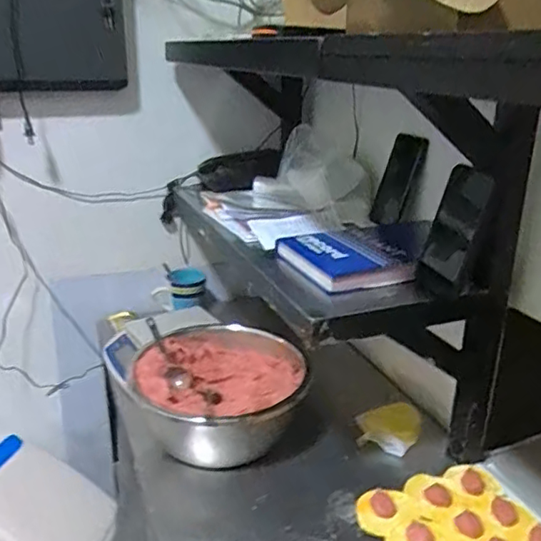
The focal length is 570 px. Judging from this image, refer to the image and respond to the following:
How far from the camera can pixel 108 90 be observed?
1.18 meters

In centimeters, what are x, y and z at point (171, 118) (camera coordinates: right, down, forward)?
(-22.9, -35.1, 132.2)

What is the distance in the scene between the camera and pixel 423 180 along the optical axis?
100.4 centimetres

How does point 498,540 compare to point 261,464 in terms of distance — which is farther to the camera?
point 261,464

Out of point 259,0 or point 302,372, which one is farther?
point 259,0

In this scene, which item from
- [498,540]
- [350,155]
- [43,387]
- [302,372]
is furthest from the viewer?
[43,387]

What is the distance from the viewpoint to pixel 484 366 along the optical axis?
32.94 inches

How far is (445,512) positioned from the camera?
783mm

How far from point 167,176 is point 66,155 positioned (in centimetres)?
27.5

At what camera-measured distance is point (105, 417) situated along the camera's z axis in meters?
1.31

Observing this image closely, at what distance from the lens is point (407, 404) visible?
97.9 centimetres

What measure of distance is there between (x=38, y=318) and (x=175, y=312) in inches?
12.18

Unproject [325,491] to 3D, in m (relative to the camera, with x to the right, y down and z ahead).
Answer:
(0.079, 0.315, 0.816)

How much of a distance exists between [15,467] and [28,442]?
0.194 feet

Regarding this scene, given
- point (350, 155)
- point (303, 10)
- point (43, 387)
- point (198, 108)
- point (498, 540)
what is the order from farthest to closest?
1. point (198, 108)
2. point (43, 387)
3. point (350, 155)
4. point (303, 10)
5. point (498, 540)

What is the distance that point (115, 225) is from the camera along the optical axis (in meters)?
1.29

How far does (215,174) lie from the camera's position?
4.220ft

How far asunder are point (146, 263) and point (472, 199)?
2.692 ft

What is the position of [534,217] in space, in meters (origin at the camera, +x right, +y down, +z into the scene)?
(0.354, -0.071, 0.768)

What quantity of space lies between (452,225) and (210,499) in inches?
20.76

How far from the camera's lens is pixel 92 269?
130.8 cm

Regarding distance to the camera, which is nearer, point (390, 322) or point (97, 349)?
point (390, 322)

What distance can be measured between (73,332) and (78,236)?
218mm
